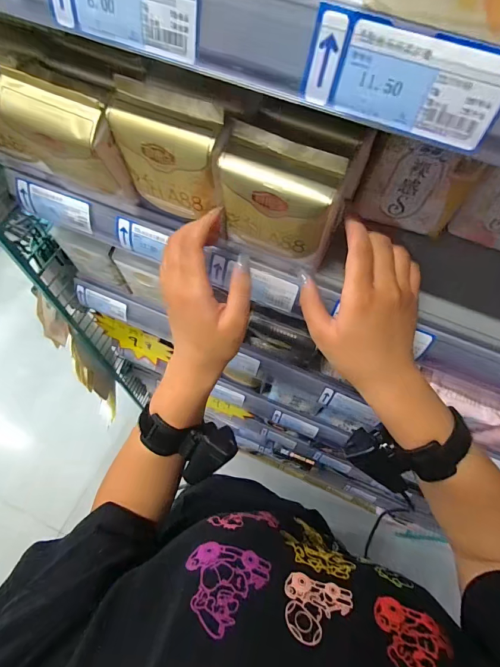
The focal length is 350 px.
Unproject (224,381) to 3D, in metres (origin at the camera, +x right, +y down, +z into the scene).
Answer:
(-0.051, 0.095, 0.685)

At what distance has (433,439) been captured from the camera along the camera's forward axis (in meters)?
0.29

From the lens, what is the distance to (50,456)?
79.43 inches

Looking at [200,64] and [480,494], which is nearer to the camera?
[200,64]

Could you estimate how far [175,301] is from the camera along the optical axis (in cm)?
28.9

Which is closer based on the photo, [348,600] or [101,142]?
[348,600]

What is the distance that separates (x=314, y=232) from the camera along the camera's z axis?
10.95 inches

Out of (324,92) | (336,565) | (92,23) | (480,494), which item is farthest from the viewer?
(480,494)

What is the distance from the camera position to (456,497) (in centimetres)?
32.4

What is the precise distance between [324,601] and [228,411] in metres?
0.66

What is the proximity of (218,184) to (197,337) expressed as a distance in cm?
12.3

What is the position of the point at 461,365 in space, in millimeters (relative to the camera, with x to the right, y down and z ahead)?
(227, 35, 376)

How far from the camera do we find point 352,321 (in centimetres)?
26.9

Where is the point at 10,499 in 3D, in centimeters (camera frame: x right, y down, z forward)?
(-129.9, 90.3, 185.2)

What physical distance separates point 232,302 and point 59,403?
2182 mm

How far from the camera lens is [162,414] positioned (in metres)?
0.33

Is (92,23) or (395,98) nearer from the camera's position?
(395,98)

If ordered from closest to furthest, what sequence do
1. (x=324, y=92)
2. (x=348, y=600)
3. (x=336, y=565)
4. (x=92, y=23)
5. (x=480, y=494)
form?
(x=324, y=92)
(x=92, y=23)
(x=348, y=600)
(x=336, y=565)
(x=480, y=494)

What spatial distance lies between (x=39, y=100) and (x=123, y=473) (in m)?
0.34

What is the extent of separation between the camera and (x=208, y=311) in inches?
11.20

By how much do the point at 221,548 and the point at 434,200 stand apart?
1.170ft

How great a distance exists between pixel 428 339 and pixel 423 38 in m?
0.23

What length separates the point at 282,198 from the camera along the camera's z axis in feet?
0.84
